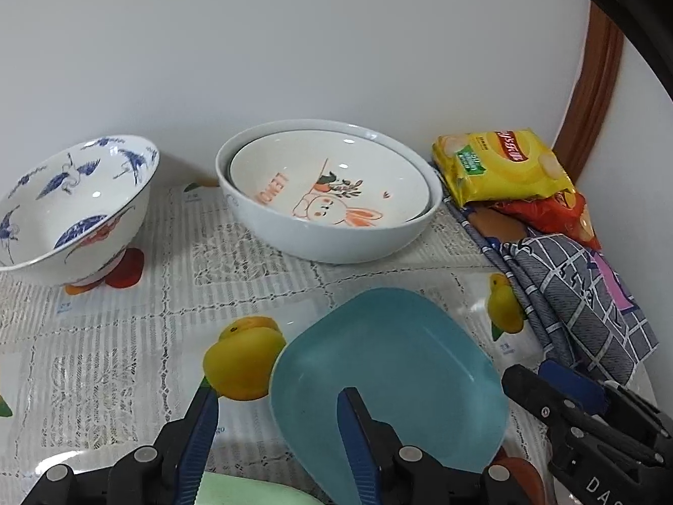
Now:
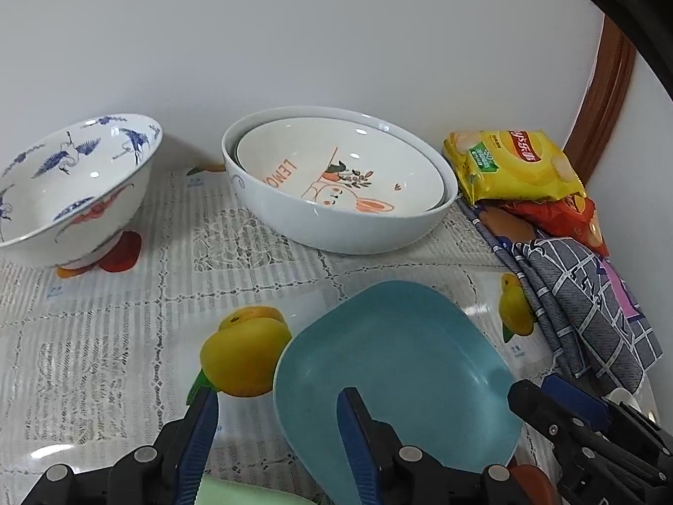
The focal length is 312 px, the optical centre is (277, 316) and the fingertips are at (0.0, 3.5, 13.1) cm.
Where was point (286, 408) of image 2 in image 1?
[282, 410]
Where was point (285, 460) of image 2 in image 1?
[283, 457]
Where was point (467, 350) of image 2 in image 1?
[455, 352]
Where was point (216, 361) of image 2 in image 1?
[218, 369]
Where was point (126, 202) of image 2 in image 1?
[128, 224]
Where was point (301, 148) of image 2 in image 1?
[292, 161]
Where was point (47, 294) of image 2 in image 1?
[56, 310]
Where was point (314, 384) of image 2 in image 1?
[308, 387]
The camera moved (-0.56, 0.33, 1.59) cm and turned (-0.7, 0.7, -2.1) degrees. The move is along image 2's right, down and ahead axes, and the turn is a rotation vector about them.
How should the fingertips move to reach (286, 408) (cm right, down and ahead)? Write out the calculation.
In image 1: (282, 410)
Lens distortion: small
With the camera's turn undone = (282, 410) rotated by (0.7, -0.7, 2.1) degrees = (275, 406)
Shift in x = 275 - 286 = -11 px
Pixels from centre = 275 - 277 = -2 px
Depth = (focal length * move right - pixels from centre * move ahead) / shift = (312 * (-0.56) - (-2) * 1.59) / (-11) = (-174.72 - (-3.18)) / (-11) = -171.54 / (-11) = 15.6 cm
Right of the camera = (x - centre x) * depth / focal length = (286 - 277) * 15.6 / 312 = 0.5 cm
Down from the camera = (y - centre y) * depth / focal length = (408 - 316) * 15.6 / 312 = 4.6 cm
Offset = (right, down, depth) - fingertips = (0.5, 4.6, 15.6) - (0.0, 3.5, 13.1) = (0.5, 1.1, 2.5) cm
Between the fingers? no
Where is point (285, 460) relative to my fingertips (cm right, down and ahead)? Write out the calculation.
In image 1: (283, 457)
Lens distortion: small
With the camera's turn undone = (283, 457) rotated by (0.7, -0.7, 2.1) degrees = (274, 452)
Shift in x = 274 - 285 = -11 px
Pixels from centre = 274 - 277 = -3 px
Depth = (focal length * move right - pixels from centre * move ahead) / shift = (312 * (-0.56) - (-3) * 1.59) / (-11) = (-174.72 - (-4.77)) / (-11) = -169.95 / (-11) = 15.4 cm
Right of the camera ≈ 0.4 cm
Down from the camera ≈ 7.7 cm
Offset = (right, down, depth) - fingertips = (0.4, 7.7, 15.4) - (0.0, 3.5, 13.1) = (0.4, 4.2, 2.3) cm
Between the fingers? no
